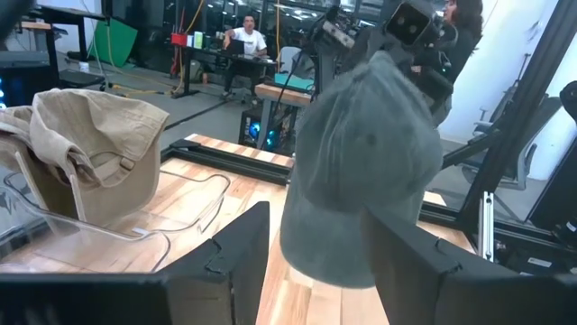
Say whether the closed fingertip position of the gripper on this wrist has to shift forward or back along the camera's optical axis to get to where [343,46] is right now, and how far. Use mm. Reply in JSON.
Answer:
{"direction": "forward", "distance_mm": 248}

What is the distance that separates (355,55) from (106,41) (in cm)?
535.7

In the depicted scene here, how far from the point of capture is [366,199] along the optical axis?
139mm

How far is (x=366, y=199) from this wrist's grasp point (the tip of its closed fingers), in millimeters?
40

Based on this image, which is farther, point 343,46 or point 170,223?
point 170,223

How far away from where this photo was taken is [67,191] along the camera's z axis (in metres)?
0.384

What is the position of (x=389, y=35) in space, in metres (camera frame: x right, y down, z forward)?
(0.126, -0.163, 0.366)

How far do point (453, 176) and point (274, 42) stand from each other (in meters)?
3.062

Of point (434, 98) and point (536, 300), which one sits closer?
point (536, 300)

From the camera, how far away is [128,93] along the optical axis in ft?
12.710

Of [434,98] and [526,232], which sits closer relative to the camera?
[434,98]

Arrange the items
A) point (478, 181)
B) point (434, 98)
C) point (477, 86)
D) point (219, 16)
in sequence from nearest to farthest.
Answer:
point (434, 98)
point (478, 181)
point (477, 86)
point (219, 16)

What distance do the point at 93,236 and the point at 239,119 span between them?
356.0cm

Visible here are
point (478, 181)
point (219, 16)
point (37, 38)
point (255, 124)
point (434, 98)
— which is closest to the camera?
point (434, 98)

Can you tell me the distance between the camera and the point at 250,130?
2.633m

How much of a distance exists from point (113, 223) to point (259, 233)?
47.6cm

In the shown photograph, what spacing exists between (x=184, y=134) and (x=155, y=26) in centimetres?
266.7

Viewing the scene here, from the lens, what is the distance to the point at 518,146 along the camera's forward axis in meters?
0.566

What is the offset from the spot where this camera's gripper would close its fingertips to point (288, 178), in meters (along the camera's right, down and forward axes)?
(-0.014, 0.012, 0.583)

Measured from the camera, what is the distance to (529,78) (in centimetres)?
52.7

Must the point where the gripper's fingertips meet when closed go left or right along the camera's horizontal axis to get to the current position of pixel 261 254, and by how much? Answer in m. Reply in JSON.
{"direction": "left", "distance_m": 0.019}

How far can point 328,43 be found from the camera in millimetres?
375

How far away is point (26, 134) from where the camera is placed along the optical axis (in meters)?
0.341

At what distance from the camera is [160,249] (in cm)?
44.5

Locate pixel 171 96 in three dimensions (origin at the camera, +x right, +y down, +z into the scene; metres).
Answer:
(-1.760, -1.023, 4.314)

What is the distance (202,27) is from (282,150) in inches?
121.18

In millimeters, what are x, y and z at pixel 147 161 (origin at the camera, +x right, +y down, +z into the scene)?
(-218, -6, 443)
